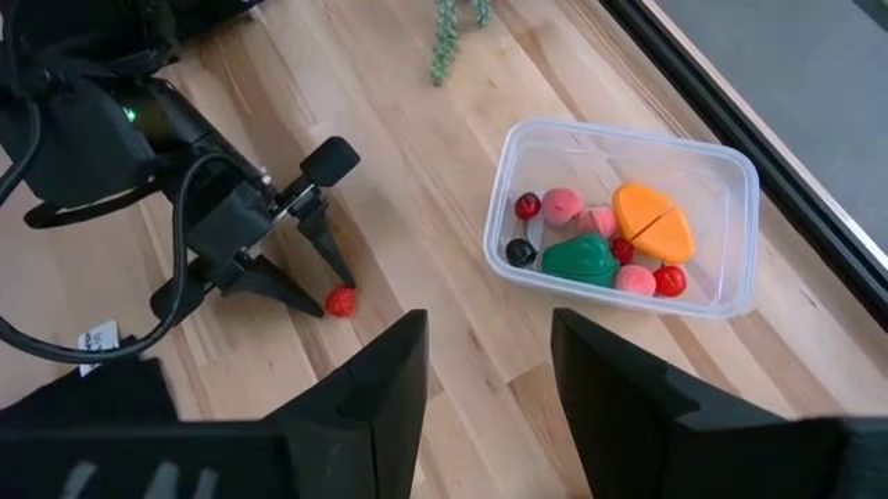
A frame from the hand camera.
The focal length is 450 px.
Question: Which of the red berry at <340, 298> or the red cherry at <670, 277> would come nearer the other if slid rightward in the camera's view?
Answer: The red berry.

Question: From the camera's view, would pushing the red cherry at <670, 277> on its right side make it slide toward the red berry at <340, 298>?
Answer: Yes.

